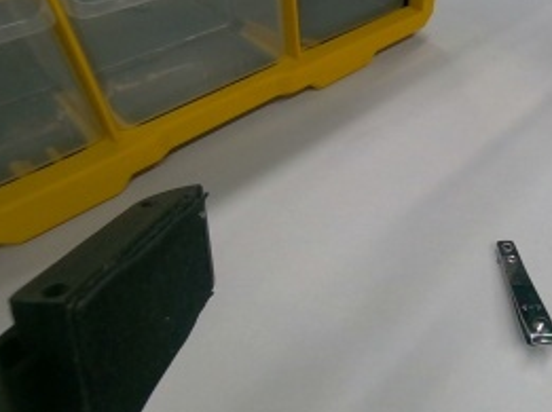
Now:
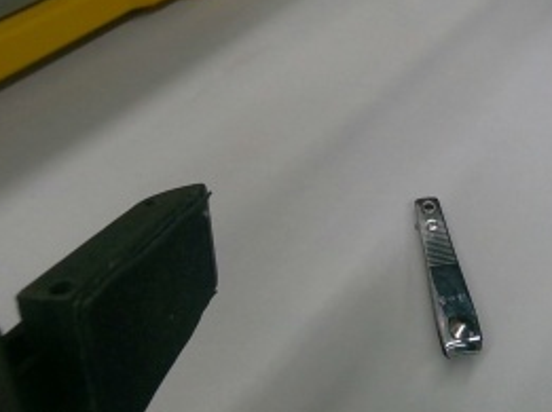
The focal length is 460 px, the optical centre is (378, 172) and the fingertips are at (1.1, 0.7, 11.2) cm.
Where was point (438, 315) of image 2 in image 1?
[521, 318]
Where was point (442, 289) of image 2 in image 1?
[522, 300]
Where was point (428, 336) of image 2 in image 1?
[513, 334]
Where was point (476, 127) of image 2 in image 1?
[536, 195]
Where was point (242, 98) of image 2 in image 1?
[359, 163]
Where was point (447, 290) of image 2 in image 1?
[526, 301]
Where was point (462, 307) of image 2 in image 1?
[539, 313]
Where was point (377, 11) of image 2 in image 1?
[454, 108]
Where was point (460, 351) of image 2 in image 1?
[539, 341]
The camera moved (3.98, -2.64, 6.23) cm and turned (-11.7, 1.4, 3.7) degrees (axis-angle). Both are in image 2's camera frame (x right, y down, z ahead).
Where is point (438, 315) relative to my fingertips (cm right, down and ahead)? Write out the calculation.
Match in image 1: (521, 318)
Lens distortion: small
Corrected for the turn = (521, 318) rotated by (11.7, -1.4, -3.7) degrees = (509, 210)
Parallax in y = 210 - 315 = -105 px
Pixels from centre = 210 - 172 = 38 px
Depth = (focal length * move down - pixels from centre * move ahead) / parallax = (460 * (-2.64) - 38 * 6.23) / (-105) = (-1214.4 - 236.74) / (-105) = -1451.14 / (-105) = 13.8 cm
Right of the camera = (x - centre x) * depth / focal length = (438 - 378) * 13.8 / 460 = 1.8 cm
Down from the camera = (y - centre y) * depth / focal length = (315 - 172) * 13.8 / 460 = 4.3 cm
From the fingertips = (right, down, depth) - fingertips = (1.8, 4.3, 13.8) - (1.1, 0.7, 11.2) = (0.7, 3.6, 2.6) cm
Between the fingers? no
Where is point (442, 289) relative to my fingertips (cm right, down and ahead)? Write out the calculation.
Match in image 1: (522, 300)
Lens distortion: small
Corrected for the turn = (522, 300) rotated by (11.7, -1.4, -3.7) degrees = (510, 194)
Parallax in y = 194 - 289 = -95 px
Pixels from centre = 194 - 172 = 22 px
Depth = (focal length * move down - pixels from centre * move ahead) / parallax = (460 * (-2.64) - 22 * 6.23) / (-95) = (-1214.4 - 137.06) / (-95) = -1351.46 / (-95) = 14.2 cm
Right of the camera = (x - centre x) * depth / focal length = (442 - 378) * 14.2 / 460 = 2.0 cm
Down from the camera = (y - centre y) * depth / focal length = (289 - 172) * 14.2 / 460 = 3.6 cm
From the fingertips = (right, down, depth) - fingertips = (2.0, 3.6, 14.2) - (1.1, 0.7, 11.2) = (0.9, 2.9, 3.0) cm
Between the fingers? no
